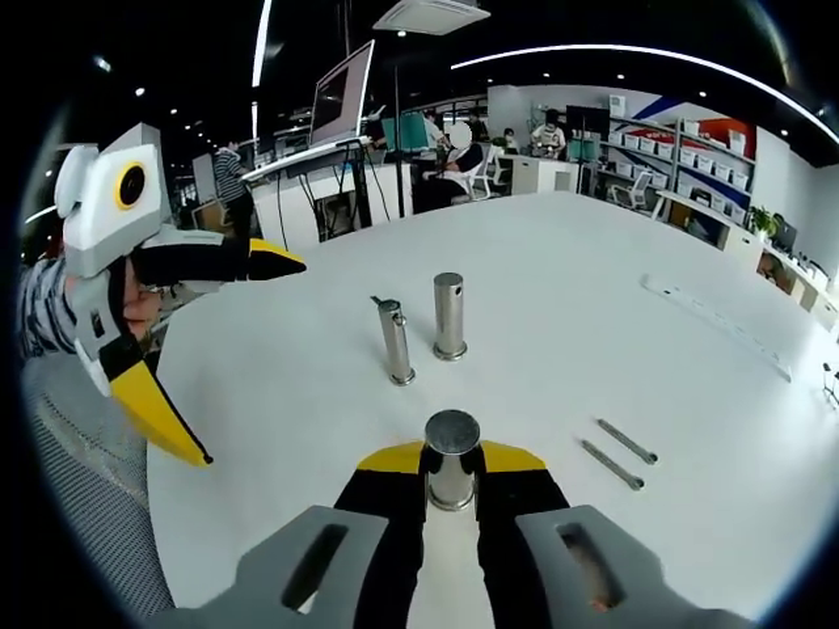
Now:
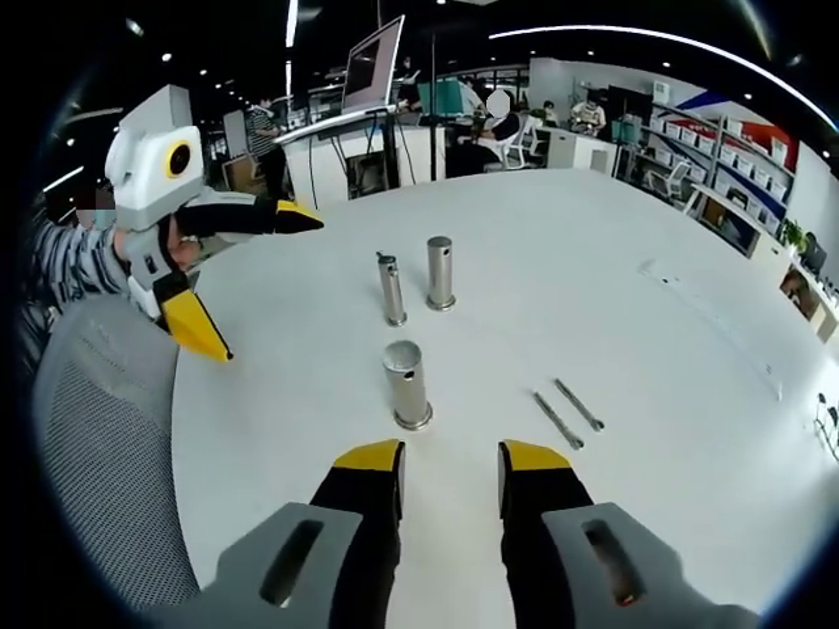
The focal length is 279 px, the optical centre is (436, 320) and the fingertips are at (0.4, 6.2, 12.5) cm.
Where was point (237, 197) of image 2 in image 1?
[203, 236]
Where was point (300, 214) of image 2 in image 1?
[278, 255]
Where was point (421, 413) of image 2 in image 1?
[464, 490]
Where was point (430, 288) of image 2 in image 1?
[438, 335]
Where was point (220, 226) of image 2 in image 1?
[184, 272]
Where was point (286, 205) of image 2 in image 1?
[260, 244]
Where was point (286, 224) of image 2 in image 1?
[261, 269]
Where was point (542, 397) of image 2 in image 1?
[590, 443]
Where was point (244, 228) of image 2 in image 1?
[212, 275]
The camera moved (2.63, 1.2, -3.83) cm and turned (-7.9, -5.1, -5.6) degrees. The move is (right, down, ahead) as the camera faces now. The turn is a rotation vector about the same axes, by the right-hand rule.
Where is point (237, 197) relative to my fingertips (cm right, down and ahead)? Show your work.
Match in image 1: (203, 236)
Lens distortion: too large to triangulate
Estimated depth ≈ 17.9 cm
Right of the camera ≈ -17.4 cm
Down from the camera ≈ -10.8 cm
From the fingertips = (right, down, depth) - fingertips = (-17.4, -10.8, 17.9) - (0.4, 6.2, 12.5) = (-17.8, -17.0, 5.4) cm
Is that point where the fingertips would close? no
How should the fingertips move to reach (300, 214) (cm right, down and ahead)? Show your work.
Match in image 1: (278, 255)
Lens distortion: too large to triangulate
Estimated depth ≈ 21.0 cm
Right of the camera ≈ -11.9 cm
Down from the camera ≈ -9.3 cm
From the fingertips = (right, down, depth) - fingertips = (-11.9, -9.3, 21.0) - (0.4, 6.2, 12.5) = (-12.3, -15.5, 8.5) cm
Is that point where the fingertips would close? no
